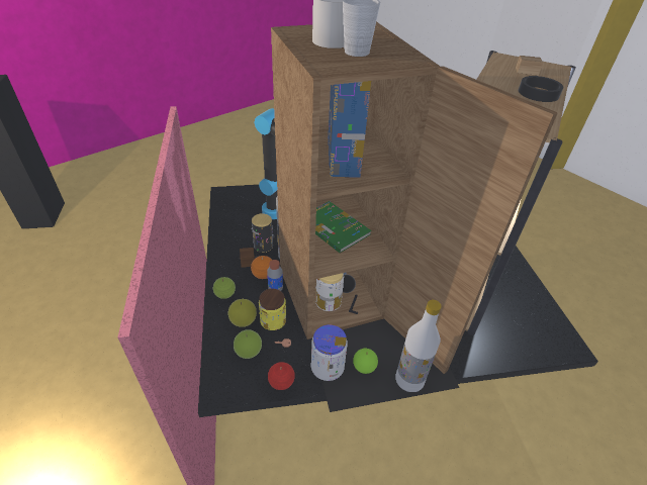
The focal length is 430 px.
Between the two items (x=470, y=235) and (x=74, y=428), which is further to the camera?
(x=74, y=428)

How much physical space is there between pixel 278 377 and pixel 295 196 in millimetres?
444

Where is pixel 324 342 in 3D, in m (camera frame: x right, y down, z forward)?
(0.001, 0.243, 1.057)

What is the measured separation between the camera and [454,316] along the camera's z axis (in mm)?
1024

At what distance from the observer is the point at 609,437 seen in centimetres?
192.7

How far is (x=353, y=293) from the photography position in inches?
52.43

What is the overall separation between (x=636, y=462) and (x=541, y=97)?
69.22 inches

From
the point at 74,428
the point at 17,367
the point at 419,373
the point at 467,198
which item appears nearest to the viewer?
the point at 467,198

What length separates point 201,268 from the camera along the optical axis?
1.829 metres

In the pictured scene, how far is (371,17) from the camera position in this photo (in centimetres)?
76.3

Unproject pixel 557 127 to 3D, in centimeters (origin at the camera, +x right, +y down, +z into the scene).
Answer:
(47.6, -23.3, 88.2)

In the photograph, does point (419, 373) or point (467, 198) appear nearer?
point (467, 198)

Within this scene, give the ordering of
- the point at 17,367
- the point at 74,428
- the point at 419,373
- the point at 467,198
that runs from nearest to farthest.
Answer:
the point at 467,198 → the point at 419,373 → the point at 74,428 → the point at 17,367

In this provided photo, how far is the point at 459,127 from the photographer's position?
801 mm

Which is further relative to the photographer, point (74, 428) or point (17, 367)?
point (17, 367)

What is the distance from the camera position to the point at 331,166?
92.1 centimetres

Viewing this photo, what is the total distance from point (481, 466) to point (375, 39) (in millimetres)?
1729

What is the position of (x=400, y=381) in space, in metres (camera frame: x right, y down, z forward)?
(0.197, 0.354, 1.105)

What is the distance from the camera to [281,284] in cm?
133.2

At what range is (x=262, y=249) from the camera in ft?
4.777

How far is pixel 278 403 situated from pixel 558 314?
2.890 ft

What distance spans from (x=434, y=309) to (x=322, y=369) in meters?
0.335

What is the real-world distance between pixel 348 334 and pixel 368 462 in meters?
0.877
